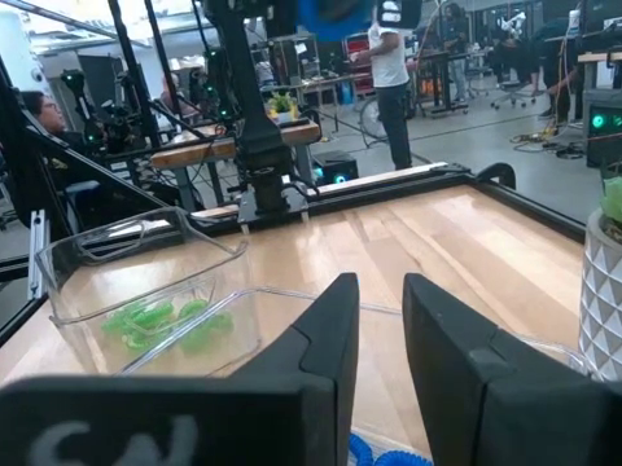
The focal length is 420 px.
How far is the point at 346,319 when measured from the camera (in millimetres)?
79

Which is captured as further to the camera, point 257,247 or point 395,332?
point 257,247

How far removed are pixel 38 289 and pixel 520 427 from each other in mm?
762

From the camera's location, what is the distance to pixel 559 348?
0.333 metres

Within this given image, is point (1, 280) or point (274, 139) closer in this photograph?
point (274, 139)

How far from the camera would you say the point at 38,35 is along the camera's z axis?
3.308m

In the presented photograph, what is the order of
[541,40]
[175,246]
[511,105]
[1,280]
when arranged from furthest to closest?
1. [511,105]
2. [541,40]
3. [1,280]
4. [175,246]

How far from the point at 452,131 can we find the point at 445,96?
57.8cm

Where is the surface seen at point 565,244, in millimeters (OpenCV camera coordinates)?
(325, 14, 513)

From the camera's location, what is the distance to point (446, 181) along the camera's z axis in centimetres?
82.2

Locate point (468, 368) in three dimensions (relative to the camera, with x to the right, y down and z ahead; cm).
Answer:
(2.4, 2.1, 6.2)

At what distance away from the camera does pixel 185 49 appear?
3.186 metres

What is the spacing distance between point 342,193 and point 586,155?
3.153 m

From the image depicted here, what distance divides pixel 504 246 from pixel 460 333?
1.710 ft

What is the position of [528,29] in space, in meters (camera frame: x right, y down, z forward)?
(2.215, -2.084, 4.120)

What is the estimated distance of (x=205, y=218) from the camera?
0.867 meters

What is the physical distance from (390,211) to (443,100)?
425.6 centimetres

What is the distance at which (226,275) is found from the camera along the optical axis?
0.385 m

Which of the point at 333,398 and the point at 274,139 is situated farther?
the point at 274,139

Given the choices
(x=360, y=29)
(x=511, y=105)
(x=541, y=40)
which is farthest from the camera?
(x=511, y=105)

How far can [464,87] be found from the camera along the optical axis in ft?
14.717

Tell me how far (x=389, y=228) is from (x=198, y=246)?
0.297 m

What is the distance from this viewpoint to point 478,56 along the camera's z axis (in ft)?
14.408
